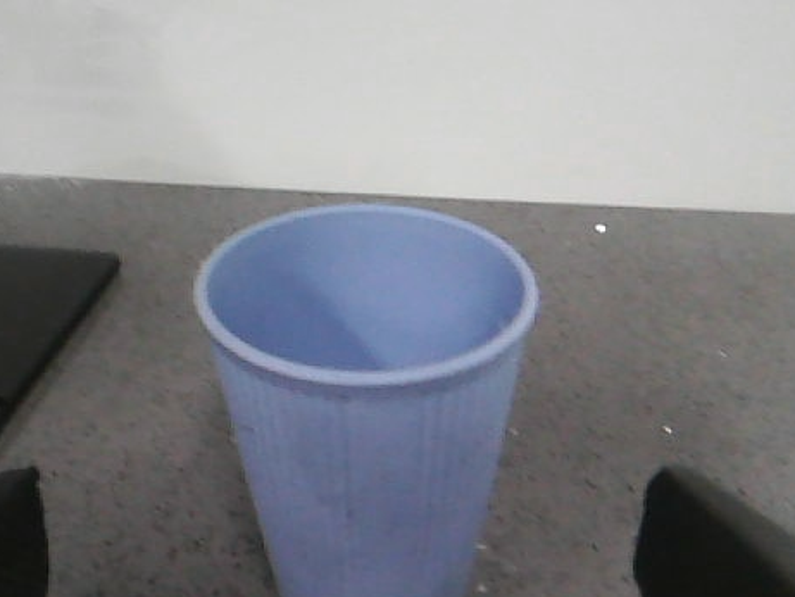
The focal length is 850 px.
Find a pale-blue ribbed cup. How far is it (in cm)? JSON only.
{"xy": [369, 326], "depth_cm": 24.0}
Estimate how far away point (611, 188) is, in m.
0.487
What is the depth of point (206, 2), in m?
0.458
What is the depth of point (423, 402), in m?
0.174
